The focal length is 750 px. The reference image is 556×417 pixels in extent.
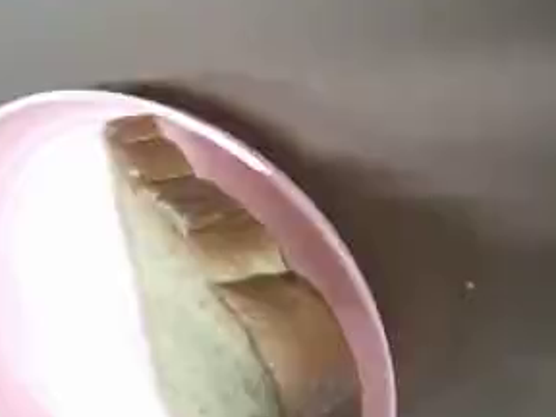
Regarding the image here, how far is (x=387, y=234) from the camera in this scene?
25.1cm

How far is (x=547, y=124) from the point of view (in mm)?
214

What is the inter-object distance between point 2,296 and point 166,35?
0.459 feet

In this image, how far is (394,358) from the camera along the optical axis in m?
0.269

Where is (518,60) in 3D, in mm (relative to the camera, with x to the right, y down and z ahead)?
(70, -43, 211)

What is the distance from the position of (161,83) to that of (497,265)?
0.132m

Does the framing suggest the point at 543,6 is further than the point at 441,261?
No

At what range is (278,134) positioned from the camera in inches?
10.07

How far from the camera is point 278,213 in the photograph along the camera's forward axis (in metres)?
0.243

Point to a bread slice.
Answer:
(217, 319)

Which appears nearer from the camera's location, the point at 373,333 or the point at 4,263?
the point at 373,333

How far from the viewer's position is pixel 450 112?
0.742ft

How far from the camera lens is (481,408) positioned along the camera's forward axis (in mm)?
260

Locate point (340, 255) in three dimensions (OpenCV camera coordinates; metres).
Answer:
(0.020, 0.015, 0.231)

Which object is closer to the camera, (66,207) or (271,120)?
(271,120)

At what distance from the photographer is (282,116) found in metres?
0.253

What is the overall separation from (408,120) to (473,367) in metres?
0.091

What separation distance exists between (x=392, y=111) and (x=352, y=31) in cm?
2.7
